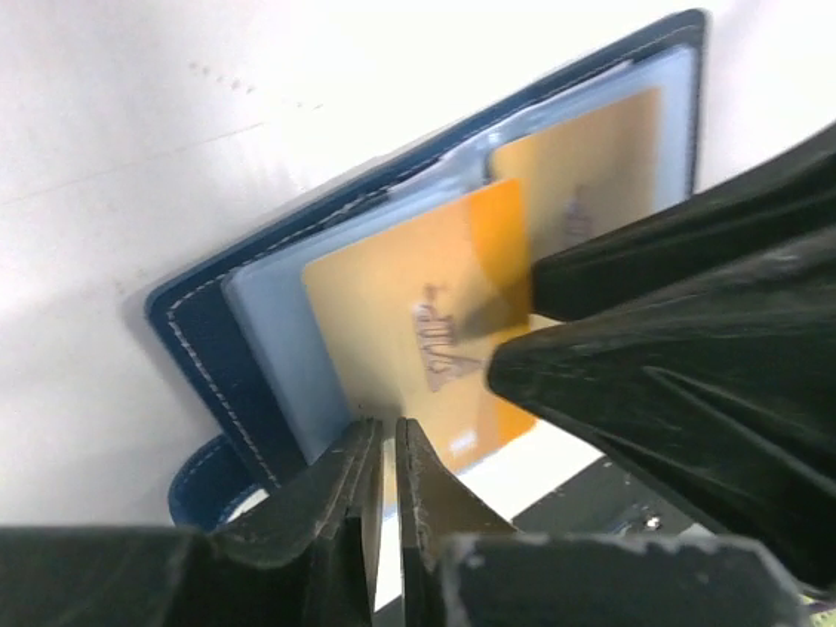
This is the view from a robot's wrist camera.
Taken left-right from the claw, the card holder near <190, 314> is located 3.7 centimeters to the left.
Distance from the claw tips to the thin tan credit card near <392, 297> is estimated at 3.4 centimeters.
